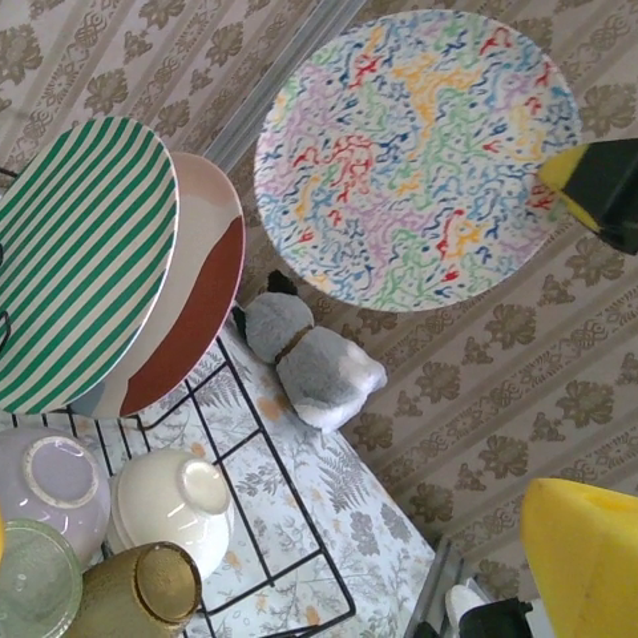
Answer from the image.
Q: Is the lilac bowl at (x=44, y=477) sitting left or right of the fingertips?
A: Left.
Q: Is the patterned plate at (x=404, y=142) sitting left or right of the fingertips?
A: Right.
Q: Distance the end effector must still advance to come level with the patterned plate at (x=404, y=142)? A rough figure will do.
A: 379mm.
Q: If the gripper moves 120mm in the direction it points, is it still short of the lilac bowl, or not?
A: Yes.
